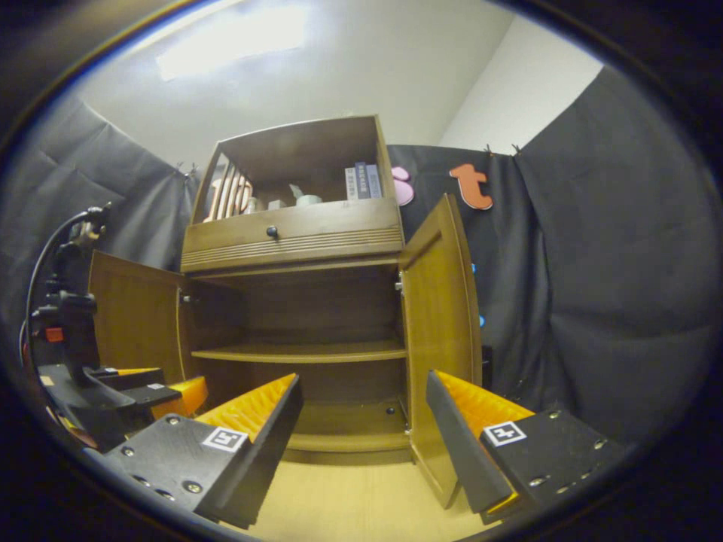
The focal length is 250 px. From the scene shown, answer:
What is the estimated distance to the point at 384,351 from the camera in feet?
1.720

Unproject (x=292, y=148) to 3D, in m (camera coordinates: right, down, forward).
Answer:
(-0.268, -0.546, 0.803)

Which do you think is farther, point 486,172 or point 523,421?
point 486,172

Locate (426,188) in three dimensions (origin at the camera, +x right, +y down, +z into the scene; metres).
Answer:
(0.304, -0.439, 1.036)

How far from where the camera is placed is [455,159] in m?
1.100

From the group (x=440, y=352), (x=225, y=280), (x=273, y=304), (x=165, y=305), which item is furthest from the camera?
(x=273, y=304)

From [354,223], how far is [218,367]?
2.022 feet

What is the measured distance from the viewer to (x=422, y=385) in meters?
0.375

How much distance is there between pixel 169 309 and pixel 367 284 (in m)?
0.632

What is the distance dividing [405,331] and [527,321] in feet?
2.499

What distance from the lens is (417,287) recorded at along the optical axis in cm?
39.9

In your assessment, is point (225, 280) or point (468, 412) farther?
point (225, 280)

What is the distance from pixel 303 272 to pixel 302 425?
0.557 m

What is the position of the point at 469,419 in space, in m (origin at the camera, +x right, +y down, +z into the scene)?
(0.053, 0.082, 0.087)

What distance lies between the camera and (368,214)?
0.547m

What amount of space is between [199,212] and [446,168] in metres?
1.116

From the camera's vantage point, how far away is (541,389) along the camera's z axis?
79.2cm

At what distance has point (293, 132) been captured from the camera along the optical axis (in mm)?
718

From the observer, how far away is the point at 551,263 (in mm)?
868

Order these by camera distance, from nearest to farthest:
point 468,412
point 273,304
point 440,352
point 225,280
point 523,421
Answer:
point 523,421 → point 468,412 → point 440,352 → point 225,280 → point 273,304

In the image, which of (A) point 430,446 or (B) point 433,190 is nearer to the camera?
(A) point 430,446

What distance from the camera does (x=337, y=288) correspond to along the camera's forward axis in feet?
2.749

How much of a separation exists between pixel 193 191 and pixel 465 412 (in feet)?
4.520
